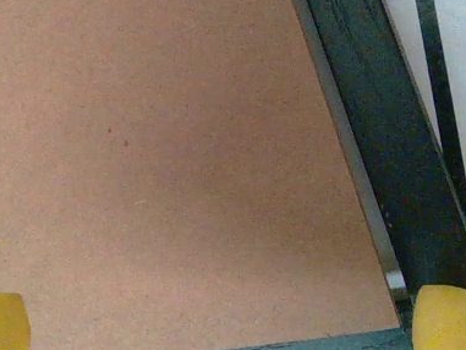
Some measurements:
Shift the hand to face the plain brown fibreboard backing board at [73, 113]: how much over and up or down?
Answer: Left 4.4cm, up 1.2cm
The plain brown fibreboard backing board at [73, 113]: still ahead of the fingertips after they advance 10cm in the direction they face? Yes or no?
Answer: No
